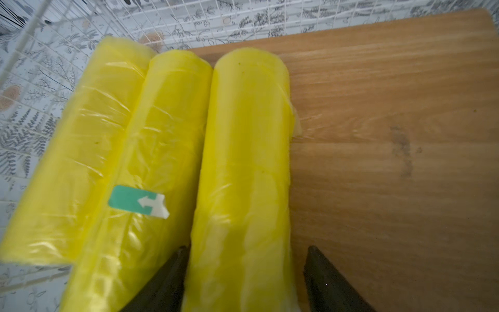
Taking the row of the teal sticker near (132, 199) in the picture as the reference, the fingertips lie below it.
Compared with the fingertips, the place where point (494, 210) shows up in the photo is higher.
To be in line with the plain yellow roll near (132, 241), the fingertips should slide 5.0 cm to the left.
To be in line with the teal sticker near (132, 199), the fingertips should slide 5.2 cm to the left.
